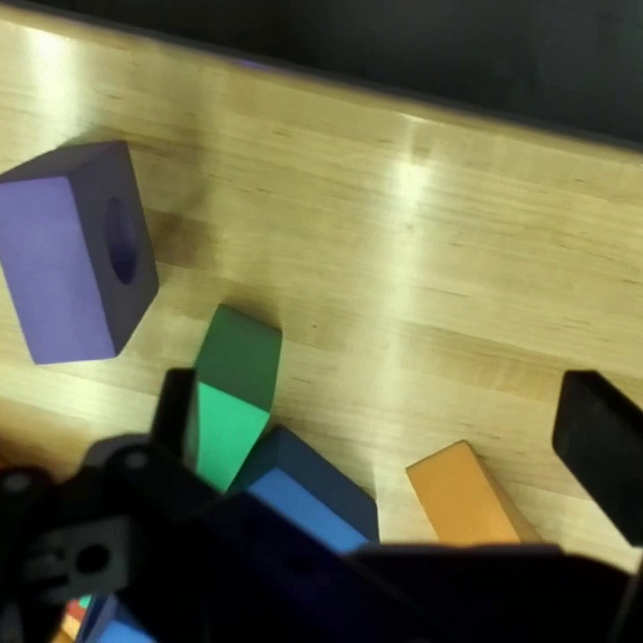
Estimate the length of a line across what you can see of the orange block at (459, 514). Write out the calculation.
Actual span ≈ 4.3 cm
Edge pixels: (434, 533), (499, 485)
Span in pixels = sqrt((499 - 434)^2 + (533 - 485)^2) = 81 px
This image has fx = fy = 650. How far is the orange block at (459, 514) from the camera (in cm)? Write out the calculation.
Depth = focal length * actual span / span in pixels = 650 * 4.3 / 81 = 34.5 cm
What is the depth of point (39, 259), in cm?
24.7
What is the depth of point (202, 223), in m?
0.314
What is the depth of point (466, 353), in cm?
32.7
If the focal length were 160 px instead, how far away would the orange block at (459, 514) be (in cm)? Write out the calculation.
Depth = focal length * actual span / span in pixels = 160 * 4.3 / 81 = 8.5 cm
